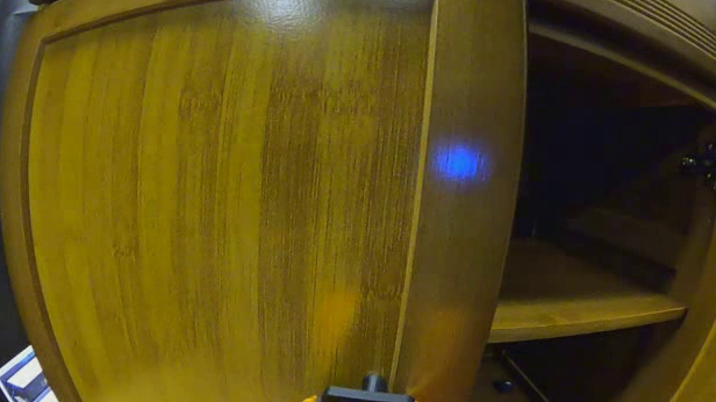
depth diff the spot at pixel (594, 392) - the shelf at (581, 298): 74mm
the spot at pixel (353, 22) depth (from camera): 115mm
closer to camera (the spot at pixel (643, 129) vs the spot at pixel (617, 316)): the spot at pixel (617, 316)
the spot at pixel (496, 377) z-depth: 539mm
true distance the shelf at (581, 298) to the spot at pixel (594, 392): 214mm
